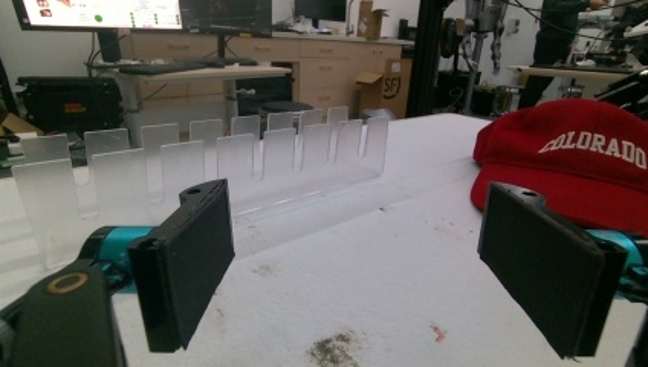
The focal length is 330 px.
<question>Please tell me the depth of the point at (193, 95) as seen from the camera. Answer in millimetres. Format: JSON</question>
<answer>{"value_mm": 2239}</answer>
<question>Is the point at (205, 256) nearer to the point the photo was taken from than the point at (349, 291)? Format: JSON</question>
<answer>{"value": true}</answer>
<question>the point at (283, 312) or the point at (563, 162) nearer to camera
Format: JSON</question>
<answer>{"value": "point at (283, 312)"}</answer>
<question>how much behind the point at (321, 156) is the point at (129, 57)
Answer in millimetres. Format: JSON</question>
<answer>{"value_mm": 1851}</answer>
<question>What is the distance between the point at (129, 57) and the point at (563, 162), measured point to point? Answer in millimetres. Format: JSON</question>
<answer>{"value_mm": 2513}</answer>
<question>distance the point at (349, 291) and the point at (193, 95)
Answer in millimetres. Format: JSON</question>
<answer>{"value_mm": 2325}</answer>
